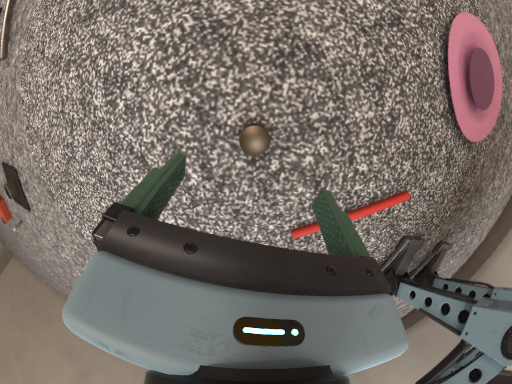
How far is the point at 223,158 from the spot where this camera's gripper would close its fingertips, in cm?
15.3

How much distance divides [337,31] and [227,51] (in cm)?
15.5

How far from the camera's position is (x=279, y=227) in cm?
36.4

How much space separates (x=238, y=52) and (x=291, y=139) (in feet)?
0.480

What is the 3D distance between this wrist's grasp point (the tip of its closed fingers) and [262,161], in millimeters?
146

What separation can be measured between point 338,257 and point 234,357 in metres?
0.056

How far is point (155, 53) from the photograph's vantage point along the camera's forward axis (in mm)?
200

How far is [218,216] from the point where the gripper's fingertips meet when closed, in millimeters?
217

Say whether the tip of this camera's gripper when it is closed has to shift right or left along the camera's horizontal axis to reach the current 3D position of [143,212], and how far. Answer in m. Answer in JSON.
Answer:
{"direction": "left", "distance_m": 0.052}

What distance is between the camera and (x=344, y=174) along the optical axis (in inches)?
11.90

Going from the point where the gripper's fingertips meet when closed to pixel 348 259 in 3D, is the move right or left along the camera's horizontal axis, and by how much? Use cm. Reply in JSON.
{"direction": "right", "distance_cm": 4.1}

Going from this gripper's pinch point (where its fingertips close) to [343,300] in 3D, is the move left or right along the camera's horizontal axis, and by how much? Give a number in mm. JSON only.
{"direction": "right", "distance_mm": 31}

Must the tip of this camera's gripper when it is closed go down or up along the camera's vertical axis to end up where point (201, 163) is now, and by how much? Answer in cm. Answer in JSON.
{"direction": "up", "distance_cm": 3.7}

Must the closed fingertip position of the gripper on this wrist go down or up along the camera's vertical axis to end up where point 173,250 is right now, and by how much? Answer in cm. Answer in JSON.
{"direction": "down", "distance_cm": 2.6}

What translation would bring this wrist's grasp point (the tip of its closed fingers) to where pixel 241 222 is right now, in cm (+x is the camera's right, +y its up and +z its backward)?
(-2.5, -6.5, -20.6)

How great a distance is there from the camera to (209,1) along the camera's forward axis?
16.3 centimetres

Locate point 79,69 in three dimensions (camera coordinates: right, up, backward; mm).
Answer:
(-316, 219, -189)

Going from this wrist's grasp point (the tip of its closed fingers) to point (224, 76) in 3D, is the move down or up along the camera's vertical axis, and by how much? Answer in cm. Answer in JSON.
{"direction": "up", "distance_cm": 14.8}

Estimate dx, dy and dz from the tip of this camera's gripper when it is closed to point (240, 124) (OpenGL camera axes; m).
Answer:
(-0.020, 0.088, -0.110)

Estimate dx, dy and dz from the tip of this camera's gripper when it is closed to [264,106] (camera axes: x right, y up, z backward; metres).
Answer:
(0.014, 0.110, -0.096)
